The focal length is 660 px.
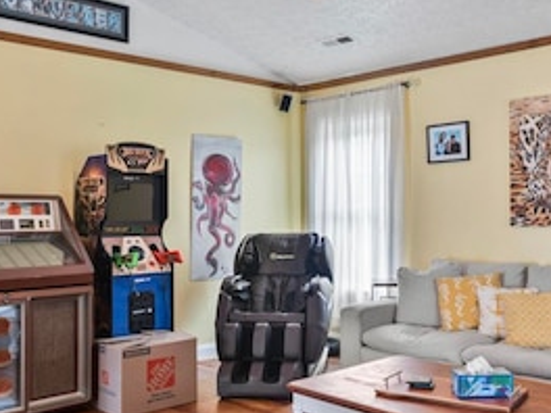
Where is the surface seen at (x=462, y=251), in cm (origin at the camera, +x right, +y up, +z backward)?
(143, -34, -492)

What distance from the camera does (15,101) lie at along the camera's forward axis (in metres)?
4.59

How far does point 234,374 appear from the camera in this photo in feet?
14.5

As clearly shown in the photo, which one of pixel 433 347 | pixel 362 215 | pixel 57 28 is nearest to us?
pixel 433 347

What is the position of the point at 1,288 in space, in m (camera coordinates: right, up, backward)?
(-1.52, -0.47, -3.86)

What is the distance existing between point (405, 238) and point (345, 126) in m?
1.16

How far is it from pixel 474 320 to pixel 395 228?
1301mm

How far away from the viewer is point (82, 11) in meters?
4.85

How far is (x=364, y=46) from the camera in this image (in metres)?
5.15

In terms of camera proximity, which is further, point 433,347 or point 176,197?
point 176,197

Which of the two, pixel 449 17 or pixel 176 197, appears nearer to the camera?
pixel 449 17

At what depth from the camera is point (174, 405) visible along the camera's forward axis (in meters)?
4.24

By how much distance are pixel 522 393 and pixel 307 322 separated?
1938 millimetres

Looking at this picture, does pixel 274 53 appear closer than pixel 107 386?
No

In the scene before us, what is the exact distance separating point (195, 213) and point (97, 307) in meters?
1.30

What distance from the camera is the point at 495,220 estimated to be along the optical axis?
4713 mm

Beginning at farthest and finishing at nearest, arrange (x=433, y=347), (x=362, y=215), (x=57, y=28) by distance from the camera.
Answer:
(x=362, y=215) > (x=57, y=28) > (x=433, y=347)

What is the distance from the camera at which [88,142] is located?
493cm

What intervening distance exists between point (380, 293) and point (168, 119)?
2.24 meters

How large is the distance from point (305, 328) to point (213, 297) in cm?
148

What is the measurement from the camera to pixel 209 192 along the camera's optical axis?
5.60 meters

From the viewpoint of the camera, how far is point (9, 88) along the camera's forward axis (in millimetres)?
4569

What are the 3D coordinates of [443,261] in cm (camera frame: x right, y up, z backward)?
(124, -41, -475)
